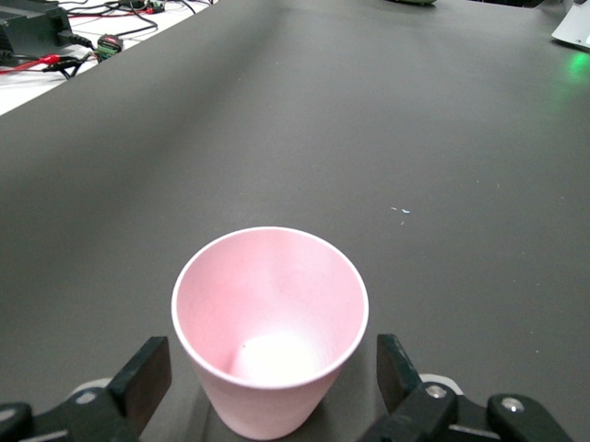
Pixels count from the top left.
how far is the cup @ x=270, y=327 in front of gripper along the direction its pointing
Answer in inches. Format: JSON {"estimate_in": 1.5}
